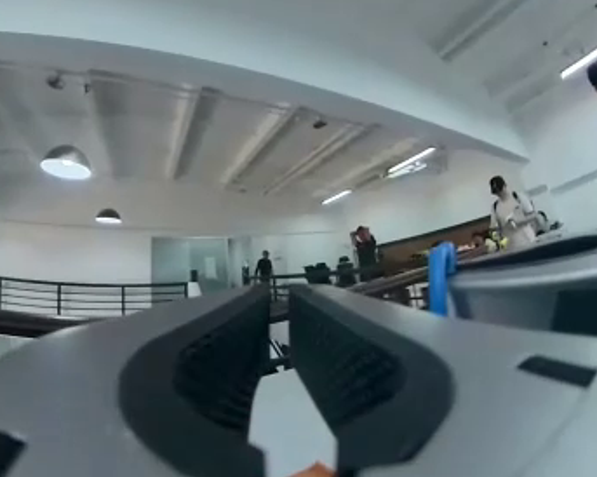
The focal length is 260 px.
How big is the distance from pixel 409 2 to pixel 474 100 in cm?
173.3

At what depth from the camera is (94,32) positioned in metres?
0.808

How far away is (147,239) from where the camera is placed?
624.5cm

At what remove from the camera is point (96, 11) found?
80.9 cm

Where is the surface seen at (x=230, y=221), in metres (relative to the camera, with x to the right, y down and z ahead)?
(-1.843, -0.407, 7.149)

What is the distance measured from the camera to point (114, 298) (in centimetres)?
577.7

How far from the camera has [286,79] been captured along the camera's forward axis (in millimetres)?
1353

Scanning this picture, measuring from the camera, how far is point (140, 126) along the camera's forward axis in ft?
12.802

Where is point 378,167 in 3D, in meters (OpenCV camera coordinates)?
(1.961, -1.634, 6.131)

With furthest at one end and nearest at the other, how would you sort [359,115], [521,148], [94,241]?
[94,241]
[521,148]
[359,115]

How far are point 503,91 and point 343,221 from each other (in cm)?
519.4

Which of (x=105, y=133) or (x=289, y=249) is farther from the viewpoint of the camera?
(x=289, y=249)

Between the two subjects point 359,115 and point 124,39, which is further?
point 359,115

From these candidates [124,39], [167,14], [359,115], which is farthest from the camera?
[359,115]

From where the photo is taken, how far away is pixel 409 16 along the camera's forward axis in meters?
2.337

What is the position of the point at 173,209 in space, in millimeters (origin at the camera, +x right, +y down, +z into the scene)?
(-3215, -619, 6429)

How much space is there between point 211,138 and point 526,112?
644.0 centimetres

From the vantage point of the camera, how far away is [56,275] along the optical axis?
5.034 m

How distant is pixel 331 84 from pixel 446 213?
535.4cm

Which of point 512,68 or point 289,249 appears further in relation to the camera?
point 289,249

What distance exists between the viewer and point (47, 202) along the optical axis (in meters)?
4.825

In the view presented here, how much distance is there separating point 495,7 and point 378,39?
72.42 inches

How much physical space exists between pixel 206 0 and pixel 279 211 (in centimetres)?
657.0
